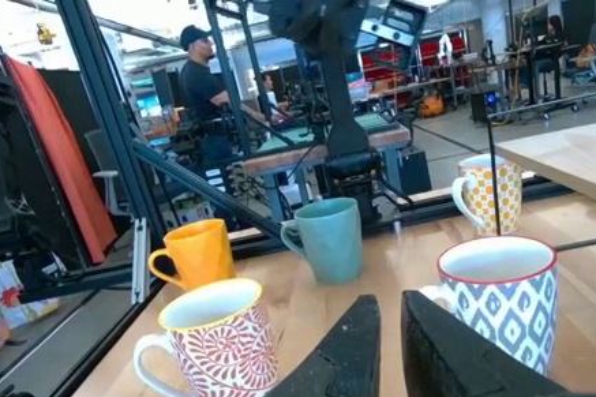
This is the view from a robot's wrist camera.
With depth held fixed, what translation aligns the gripper with the handle at (154, 340)? [centimeters] Just the number. Use signs: + is left and down.

[15.5, 13.3]

Can you tell me the distance from the gripper's fingers to the blue-patterned mug at (484, 284)? [centimeters] Just the number.

19.7

How far forward of the tool tip is the handle at (154, 340), along the tool axis? [centimeters] Just the number.

19.8

